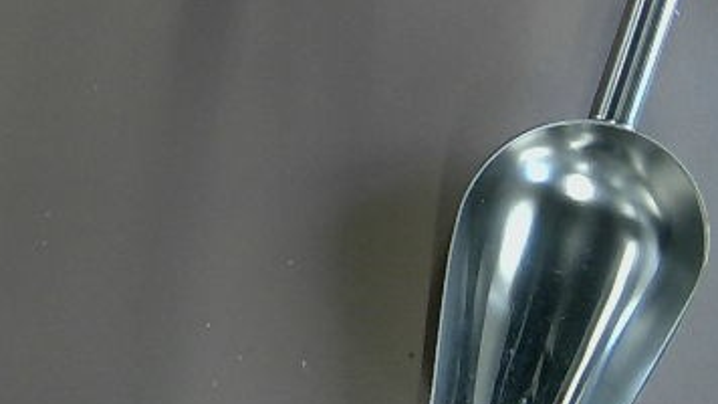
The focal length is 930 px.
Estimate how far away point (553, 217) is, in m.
0.379
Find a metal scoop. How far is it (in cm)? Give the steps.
Pixel: (577, 243)
Edges: (506, 144), (706, 231)
Size in pixels = √((706 - 506)² + (231 - 144)²) = 218 px
Real size ≈ 8.4 cm
Depth = focal length × real size / size in pixels = 930 × 8.4 / 218 = 35.8 cm
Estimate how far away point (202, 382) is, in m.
0.391
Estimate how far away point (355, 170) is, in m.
0.403
